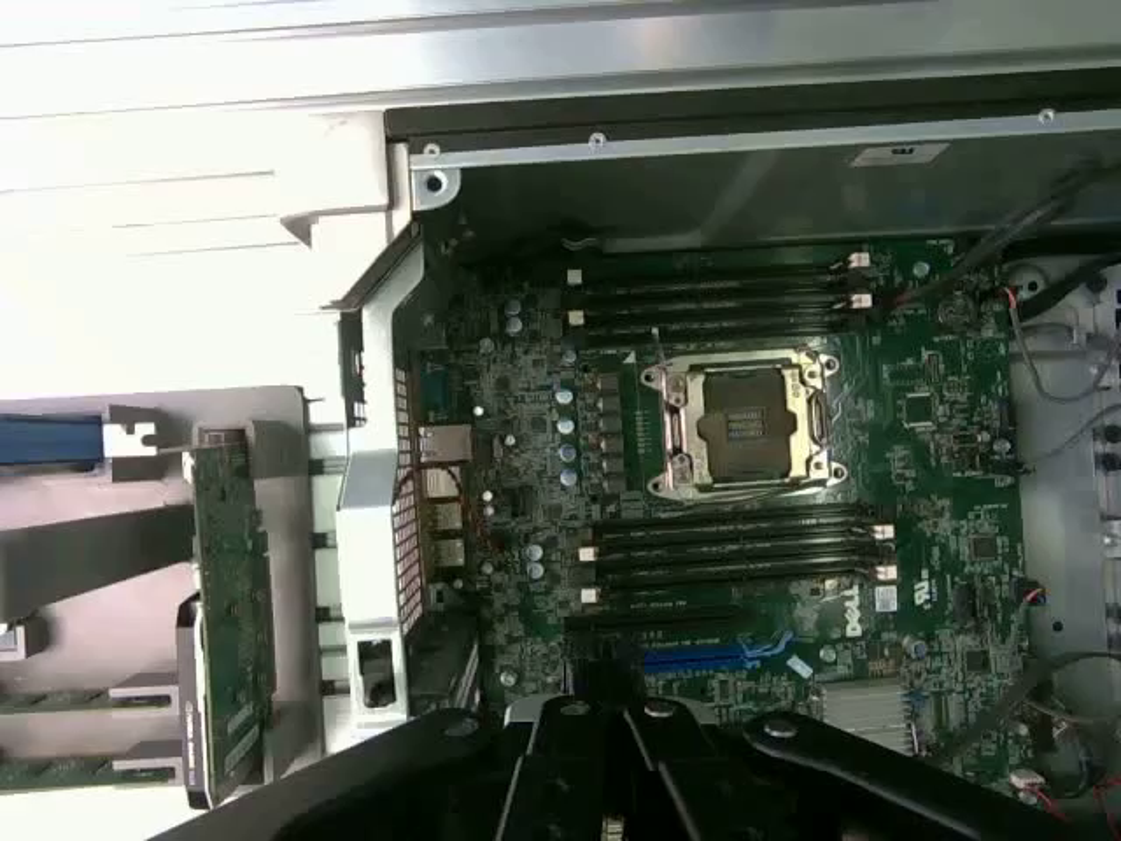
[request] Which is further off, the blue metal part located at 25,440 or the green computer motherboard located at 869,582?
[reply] Probably the green computer motherboard.
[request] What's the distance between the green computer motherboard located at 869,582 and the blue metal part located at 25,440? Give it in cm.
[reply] Around 39.4cm, point to point.
